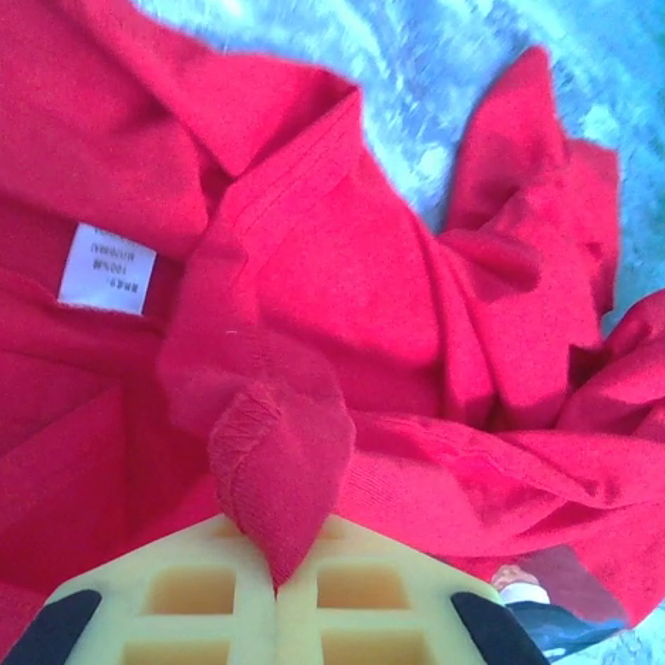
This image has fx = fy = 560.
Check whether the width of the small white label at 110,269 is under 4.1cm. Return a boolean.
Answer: true
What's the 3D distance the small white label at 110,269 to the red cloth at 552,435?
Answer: ~21.0cm
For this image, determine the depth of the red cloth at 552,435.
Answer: ~25.7cm
